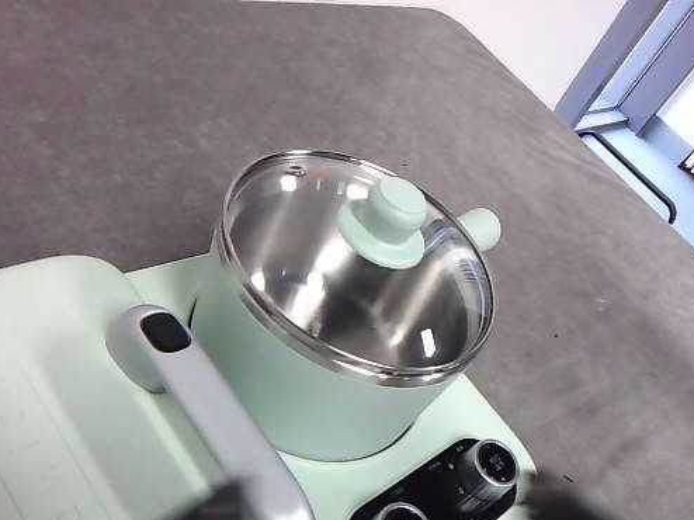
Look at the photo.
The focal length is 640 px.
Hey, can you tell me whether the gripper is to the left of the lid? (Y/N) N
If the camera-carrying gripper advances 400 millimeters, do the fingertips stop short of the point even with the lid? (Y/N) N
